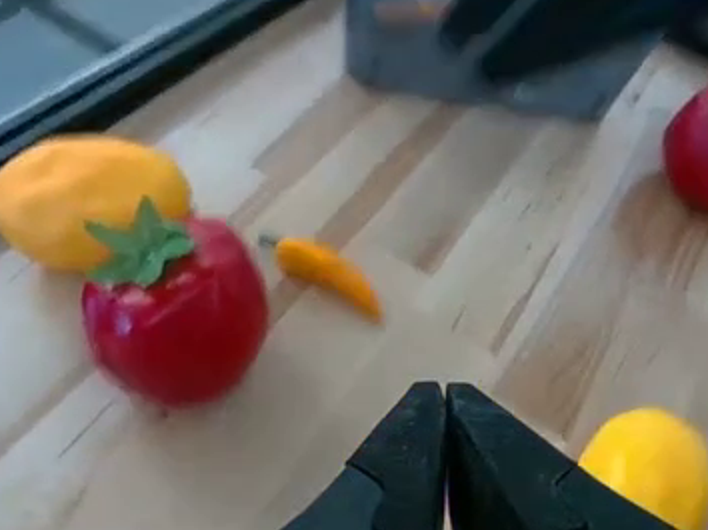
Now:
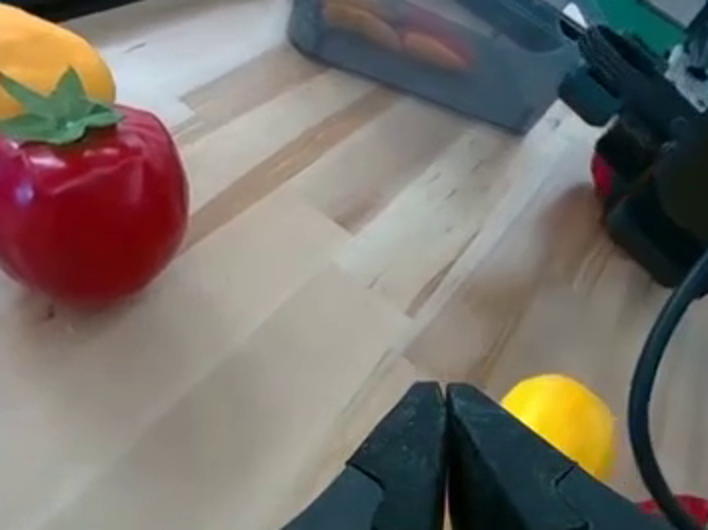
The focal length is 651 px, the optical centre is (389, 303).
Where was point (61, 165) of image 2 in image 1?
[149, 300]
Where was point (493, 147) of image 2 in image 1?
[566, 144]
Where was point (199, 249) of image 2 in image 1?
[286, 320]
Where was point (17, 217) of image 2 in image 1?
[121, 348]
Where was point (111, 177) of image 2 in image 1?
[192, 302]
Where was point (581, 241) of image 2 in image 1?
[671, 230]
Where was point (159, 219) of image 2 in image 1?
[241, 324]
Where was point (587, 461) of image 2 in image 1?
[681, 504]
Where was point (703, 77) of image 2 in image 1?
out of view
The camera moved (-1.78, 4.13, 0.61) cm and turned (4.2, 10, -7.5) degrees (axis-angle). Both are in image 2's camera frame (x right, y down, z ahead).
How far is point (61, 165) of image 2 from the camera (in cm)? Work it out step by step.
Same point in image 1: (149, 300)
Lens distortion: small
With the camera's turn undone = (149, 300) rotated by (-4.2, -10, 7.5) degrees = (9, 308)
Parallax in y = 308 - 165 = 143 px
Pixels from centre = 308 - 303 = 5 px
Depth = (focal length · move down - pixels from centre · move ahead) / parallax = (651 · 4.13 - 5 · 0.61) / 143 = (2688.63 - 3.05) / 143 = 2685.58 / 143 = 18.8 cm
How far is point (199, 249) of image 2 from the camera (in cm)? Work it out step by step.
Same point in image 1: (286, 320)
Lens distortion: small
With the camera's turn undone = (286, 320) rotated by (-4.2, -10, 7.5) degrees = (160, 348)
Parallax in y = 348 - 249 = 99 px
Pixels from centre = 348 - 303 = 45 px
Depth = (focal length · move down - pixels from centre · move ahead) / parallax = (651 · 4.13 - 45 · 0.61) / 99 = (2688.63 - 27.45) / 99 = 2661.18 / 99 = 26.9 cm
